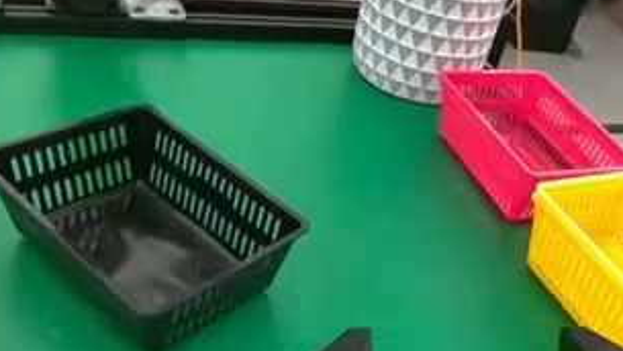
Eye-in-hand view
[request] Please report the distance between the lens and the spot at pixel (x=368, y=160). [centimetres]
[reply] I'd estimate 52.6 cm.
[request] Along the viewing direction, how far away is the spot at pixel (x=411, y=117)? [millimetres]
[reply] Its depth is about 592 mm.
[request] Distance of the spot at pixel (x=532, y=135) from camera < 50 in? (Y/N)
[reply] Y
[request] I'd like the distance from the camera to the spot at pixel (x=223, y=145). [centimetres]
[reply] Roughly 51.1 cm from the viewpoint.
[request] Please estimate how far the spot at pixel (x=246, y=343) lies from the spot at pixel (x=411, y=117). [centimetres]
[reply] Just about 29.9 cm.
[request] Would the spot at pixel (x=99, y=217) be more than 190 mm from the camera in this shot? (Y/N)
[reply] Y
